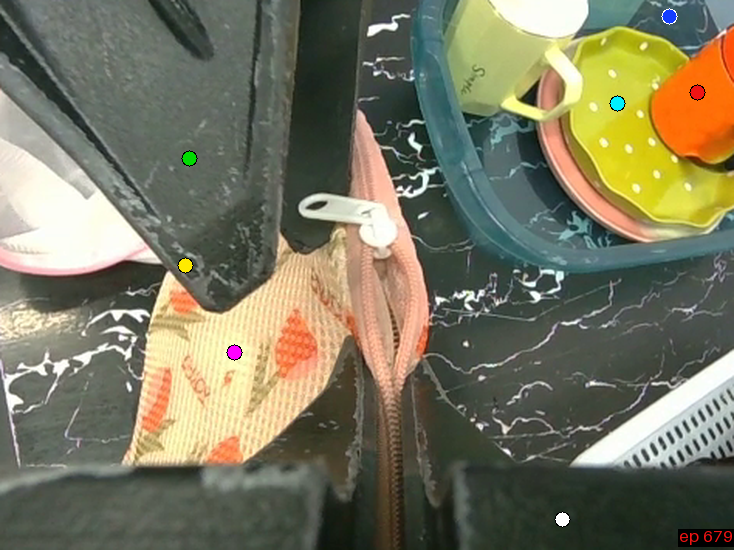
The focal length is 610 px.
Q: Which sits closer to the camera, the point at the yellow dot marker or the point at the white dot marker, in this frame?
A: Pretty sure it's the point at the white dot marker.
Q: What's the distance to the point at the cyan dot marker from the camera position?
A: Estimated at 52.2 cm.
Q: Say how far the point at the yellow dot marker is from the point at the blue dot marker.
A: Looks like 67.6 cm.
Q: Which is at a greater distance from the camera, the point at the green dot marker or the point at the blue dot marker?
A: The point at the blue dot marker is the more distant one.
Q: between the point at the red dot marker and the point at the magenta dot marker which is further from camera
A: The point at the red dot marker, I'd say.
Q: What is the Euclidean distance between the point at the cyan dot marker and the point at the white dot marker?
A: They're about 55.8 cm apart.
